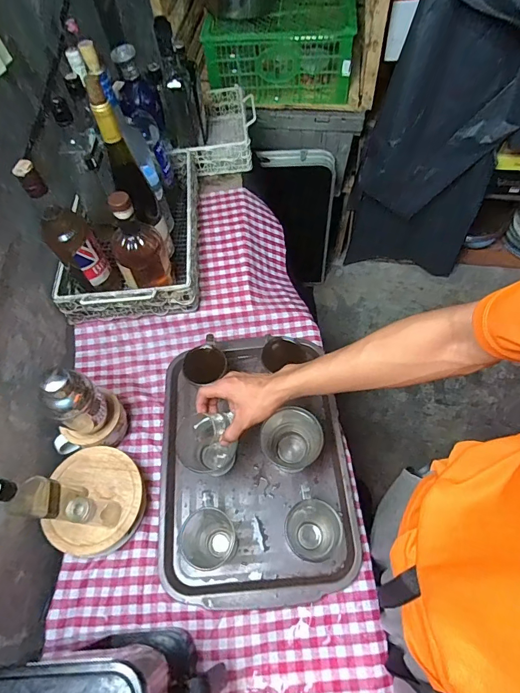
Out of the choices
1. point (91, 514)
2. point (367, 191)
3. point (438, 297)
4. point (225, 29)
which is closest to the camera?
point (91, 514)

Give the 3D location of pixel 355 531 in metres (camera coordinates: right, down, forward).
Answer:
(0.146, 0.284, 0.618)

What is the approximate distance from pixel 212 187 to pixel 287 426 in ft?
1.989

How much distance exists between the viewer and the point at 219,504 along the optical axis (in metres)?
0.646

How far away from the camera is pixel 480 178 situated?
4.258 feet

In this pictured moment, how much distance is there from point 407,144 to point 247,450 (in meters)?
1.062

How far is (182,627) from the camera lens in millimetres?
562

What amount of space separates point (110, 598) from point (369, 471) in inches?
37.39

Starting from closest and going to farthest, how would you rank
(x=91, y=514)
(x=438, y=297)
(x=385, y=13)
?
(x=91, y=514), (x=385, y=13), (x=438, y=297)

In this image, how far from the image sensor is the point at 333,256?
1630 mm

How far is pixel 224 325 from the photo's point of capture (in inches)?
31.07

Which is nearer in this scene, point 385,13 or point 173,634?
point 173,634

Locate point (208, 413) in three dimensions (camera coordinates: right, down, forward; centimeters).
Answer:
(-7.5, 9.6, 57.7)

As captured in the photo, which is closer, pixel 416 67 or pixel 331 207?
pixel 416 67

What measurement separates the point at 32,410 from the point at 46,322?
166 mm

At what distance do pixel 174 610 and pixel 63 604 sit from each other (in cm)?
16.2

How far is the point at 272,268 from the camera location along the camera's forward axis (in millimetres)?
891

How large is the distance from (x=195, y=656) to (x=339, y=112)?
50.80 inches

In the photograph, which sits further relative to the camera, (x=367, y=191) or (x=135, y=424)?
(x=367, y=191)

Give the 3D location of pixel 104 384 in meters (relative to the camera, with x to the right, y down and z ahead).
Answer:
(-0.286, 0.069, 0.729)

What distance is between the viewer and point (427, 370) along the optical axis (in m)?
0.423

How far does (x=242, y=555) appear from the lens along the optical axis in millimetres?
606

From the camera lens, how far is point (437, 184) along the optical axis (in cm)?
133.8
